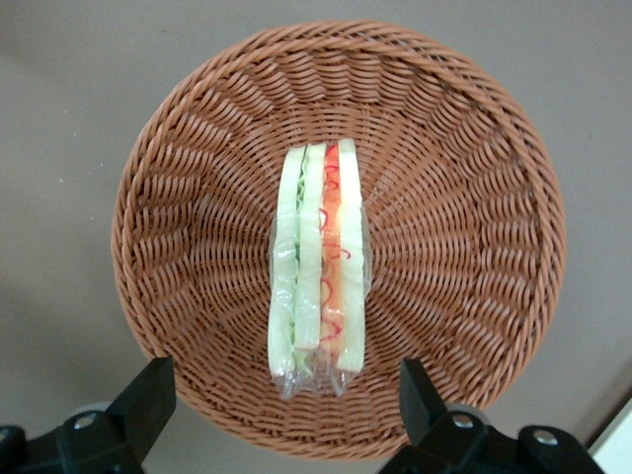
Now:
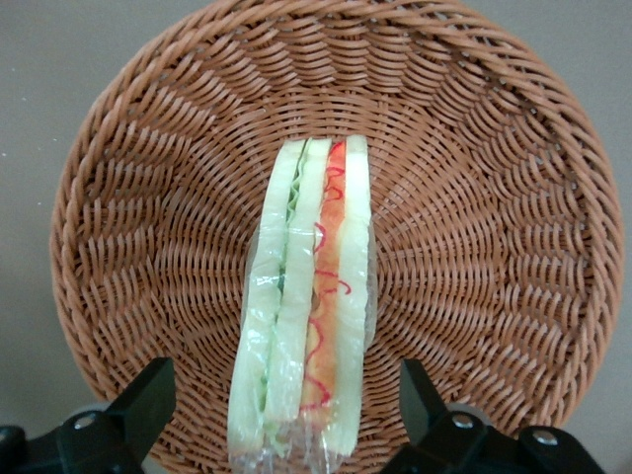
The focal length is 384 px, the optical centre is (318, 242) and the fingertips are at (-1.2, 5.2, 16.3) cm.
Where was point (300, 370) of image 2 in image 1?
[317, 311]
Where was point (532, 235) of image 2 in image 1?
[496, 206]
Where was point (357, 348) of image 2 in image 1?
[359, 295]
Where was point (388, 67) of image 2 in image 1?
[366, 83]
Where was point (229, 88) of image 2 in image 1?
[242, 110]
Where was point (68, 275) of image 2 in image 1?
[127, 269]
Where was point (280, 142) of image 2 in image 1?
[286, 149]
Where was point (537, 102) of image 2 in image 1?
[482, 101]
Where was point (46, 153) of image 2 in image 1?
[96, 176]
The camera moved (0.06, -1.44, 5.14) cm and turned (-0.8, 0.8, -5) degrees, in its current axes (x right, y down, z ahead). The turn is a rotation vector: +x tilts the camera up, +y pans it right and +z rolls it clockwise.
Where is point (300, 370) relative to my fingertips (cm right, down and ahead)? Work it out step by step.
In image 1: (317, 311)
Lens distortion: small
Corrected for the turn = (317, 311) rotated by (0.8, -0.8, 5) degrees = (306, 305)
Shift in y = 305 - 370 = -65 px
Pixels from centre = 305 - 242 = 63 px
Depth = (focal length * move down - pixels from centre * move ahead) / shift = (384 * (-1.44) - 63 * 5.14) / (-65) = (-552.96 - 323.82) / (-65) = -876.78 / (-65) = 13.5 cm
Right of the camera = (x - centre x) * depth / focal length = (300 - 318) * 13.5 / 384 = -0.6 cm
Down from the camera = (y - centre y) * depth / focal length = (370 - 242) * 13.5 / 384 = 4.5 cm
Offset = (right, down, depth) - fingertips = (-0.6, 4.5, 13.5) - (-1.2, 5.2, 16.3) = (0.6, -0.7, -2.8) cm
Between the fingers? maybe
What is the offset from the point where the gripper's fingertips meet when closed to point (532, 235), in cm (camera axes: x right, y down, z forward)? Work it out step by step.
In image 1: (496, 206)
Lens distortion: small
Corrected for the turn = (496, 206) rotated by (0.8, -0.8, 5) degrees = (492, 216)
Shift in x = 492 - 532 = -40 px
Pixels from centre = 492 - 318 = 174 px
Depth = (focal length * move right - pixels from centre * move ahead) / shift = (384 * 0.06 - 174 * 5.14) / (-40) = (23.04 - 894.36) / (-40) = -871.32 / (-40) = 21.8 cm
Right of the camera = (x - centre x) * depth / focal length = (532 - 318) * 21.8 / 384 = 12.1 cm
Down from the camera = (y - centre y) * depth / focal length = (235 - 242) * 21.8 / 384 = -0.4 cm
Offset = (right, down, depth) - fingertips = (12.1, -0.4, 21.8) - (-1.2, 5.2, 16.3) = (13.3, -5.6, 5.5) cm
Between the fingers? no
